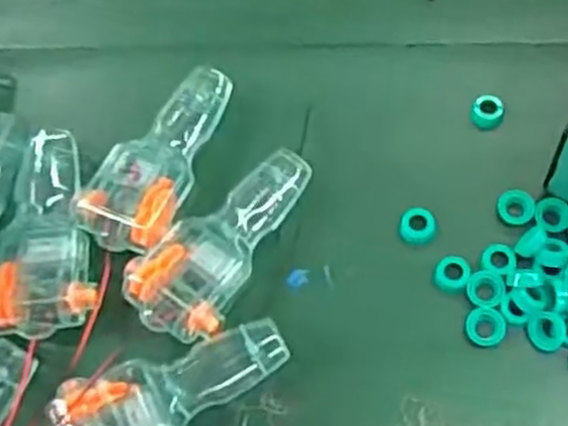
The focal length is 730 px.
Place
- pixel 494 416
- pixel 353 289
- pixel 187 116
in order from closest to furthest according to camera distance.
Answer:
pixel 494 416 → pixel 353 289 → pixel 187 116

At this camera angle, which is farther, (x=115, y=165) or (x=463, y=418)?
(x=115, y=165)

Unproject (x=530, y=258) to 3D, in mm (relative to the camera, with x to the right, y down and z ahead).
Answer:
(145, 27, 413)

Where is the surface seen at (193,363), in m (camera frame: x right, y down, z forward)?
(-0.047, 0.081, 0.409)

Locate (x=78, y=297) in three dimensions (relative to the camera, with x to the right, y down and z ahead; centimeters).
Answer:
(-11.1, 4.7, 43.1)

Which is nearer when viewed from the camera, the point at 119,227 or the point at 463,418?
the point at 463,418

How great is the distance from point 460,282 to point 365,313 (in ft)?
0.19

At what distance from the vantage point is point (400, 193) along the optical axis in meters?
0.45

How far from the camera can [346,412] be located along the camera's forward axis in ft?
1.31

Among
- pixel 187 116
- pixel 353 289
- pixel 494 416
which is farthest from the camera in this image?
pixel 187 116

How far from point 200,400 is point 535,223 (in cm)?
21.7

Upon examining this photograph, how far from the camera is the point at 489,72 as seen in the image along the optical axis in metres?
0.48

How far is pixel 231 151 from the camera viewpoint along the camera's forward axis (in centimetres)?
47.4

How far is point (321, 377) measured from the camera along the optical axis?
1.344ft

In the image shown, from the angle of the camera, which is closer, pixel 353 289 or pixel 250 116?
pixel 353 289

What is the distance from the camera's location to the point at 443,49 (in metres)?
0.50

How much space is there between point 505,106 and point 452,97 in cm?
3.6

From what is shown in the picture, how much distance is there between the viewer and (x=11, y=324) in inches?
17.02

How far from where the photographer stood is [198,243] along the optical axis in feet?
1.41

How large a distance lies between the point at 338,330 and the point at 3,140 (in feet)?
0.76

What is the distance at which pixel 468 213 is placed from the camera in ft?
1.44

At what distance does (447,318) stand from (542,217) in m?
0.09

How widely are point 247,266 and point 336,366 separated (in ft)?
0.25
